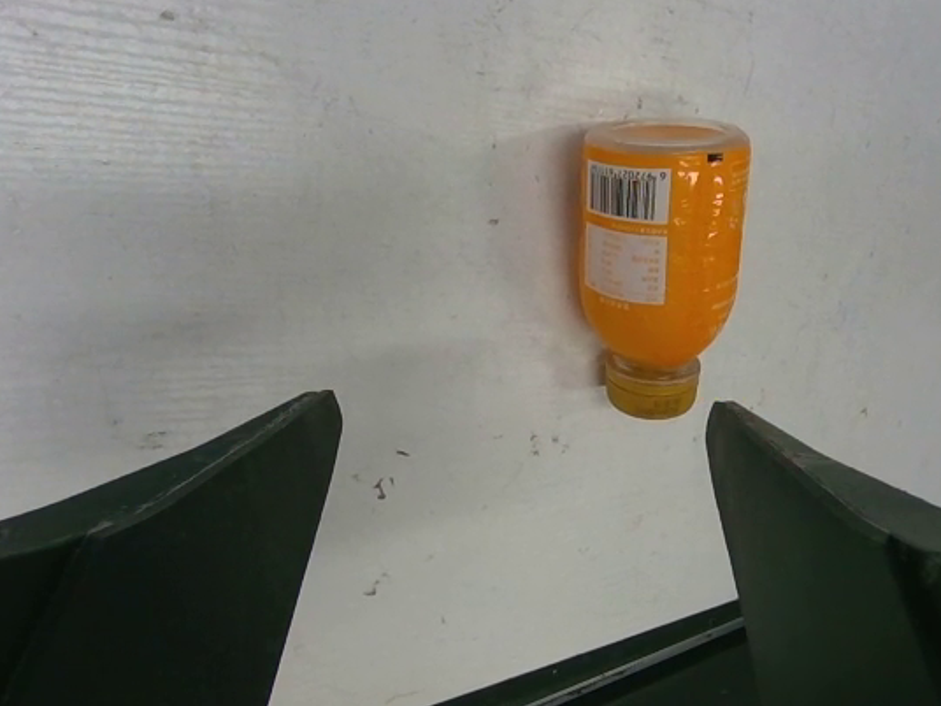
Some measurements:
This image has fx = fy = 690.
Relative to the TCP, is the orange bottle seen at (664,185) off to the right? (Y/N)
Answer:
Y
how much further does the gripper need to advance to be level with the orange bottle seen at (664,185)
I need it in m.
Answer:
0.109
